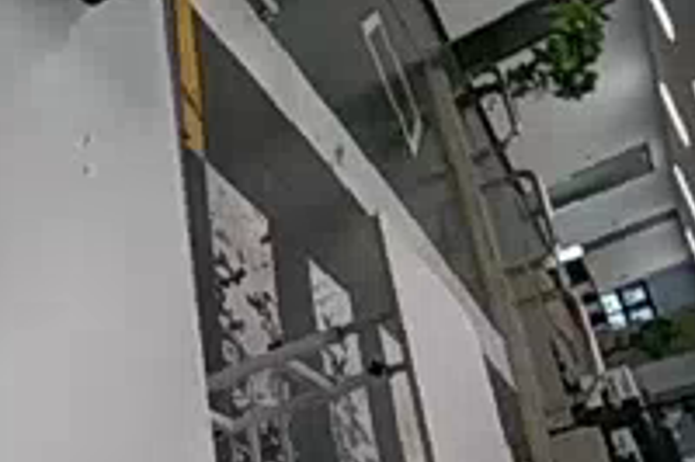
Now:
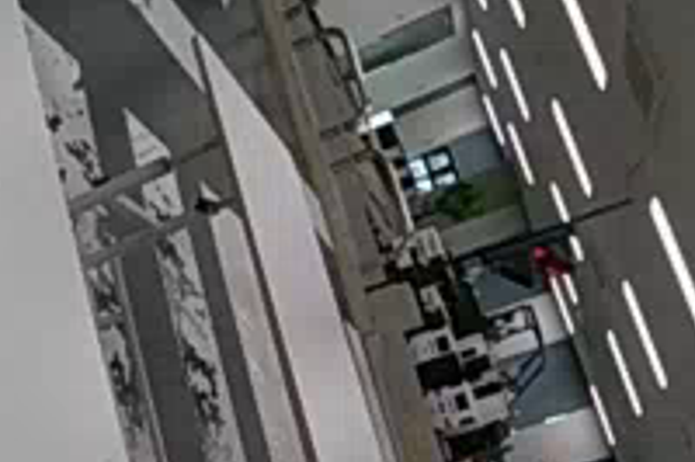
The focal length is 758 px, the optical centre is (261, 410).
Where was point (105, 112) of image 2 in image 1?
[289, 263]
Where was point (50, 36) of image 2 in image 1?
[239, 193]
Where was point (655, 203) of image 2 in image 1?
out of view
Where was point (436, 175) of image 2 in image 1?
[630, 310]
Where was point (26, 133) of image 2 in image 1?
[174, 367]
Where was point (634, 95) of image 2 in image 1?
out of view
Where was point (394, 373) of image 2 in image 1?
out of view
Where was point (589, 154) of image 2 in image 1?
out of view
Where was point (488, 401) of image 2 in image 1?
out of view
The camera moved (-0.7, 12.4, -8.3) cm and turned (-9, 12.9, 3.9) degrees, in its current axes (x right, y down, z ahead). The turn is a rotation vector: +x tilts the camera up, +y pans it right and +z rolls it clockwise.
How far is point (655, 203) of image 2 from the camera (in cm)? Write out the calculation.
Match in image 1: out of view, so can't triangulate
Depth: about 624.2 cm
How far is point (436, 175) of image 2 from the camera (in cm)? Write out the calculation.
Match in image 1: (630, 310)
Lens distortion: small
Without the rotation = (630, 310) rotated by (9, -12.9, -3.9) degrees = (434, 179)
Shift in y = 179 - 175 = 4 px, too small to triangulate
Depth: about 1225.3 cm
